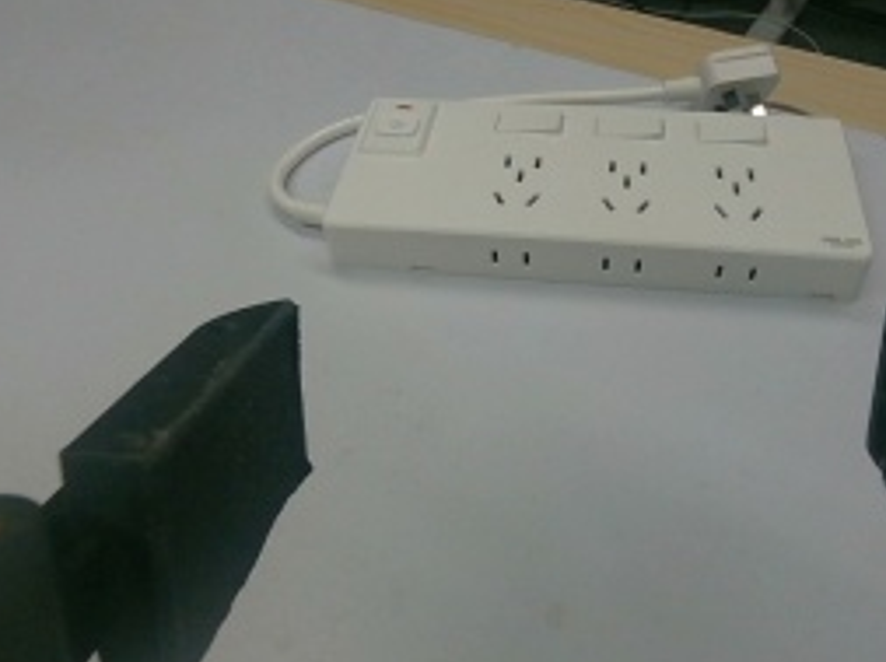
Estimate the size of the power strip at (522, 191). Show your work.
Real span ≈ 21.0 cm
Endpoints: (339, 181), (861, 210)
Span in the image = √((861 − 339)² + (210 − 181)²) = 523 px
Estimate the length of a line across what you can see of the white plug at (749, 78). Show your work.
Real span ≈ 3.7 cm
Endpoints: (702, 78), (779, 78)
Span in the image = 779 − 702 = 77 px
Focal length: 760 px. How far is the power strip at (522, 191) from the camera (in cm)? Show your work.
Depth = focal length × real span / span in the image = 760 × 21.0 / 523 = 30.5 cm
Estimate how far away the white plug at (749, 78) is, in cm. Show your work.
Depth = focal length × real span / span in the image = 760 × 3.7 / 77 = 36.5 cm
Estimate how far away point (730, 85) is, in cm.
35.0
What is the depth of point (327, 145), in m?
0.37
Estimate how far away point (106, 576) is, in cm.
6.6
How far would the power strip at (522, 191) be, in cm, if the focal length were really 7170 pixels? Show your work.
Depth = focal length × real span / span in the image = 7170 × 21.0 / 523 = 287.9 cm
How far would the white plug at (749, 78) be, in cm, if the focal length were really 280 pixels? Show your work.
Depth = focal length × real span / span in the image = 280 × 3.7 / 77 = 13.5 cm
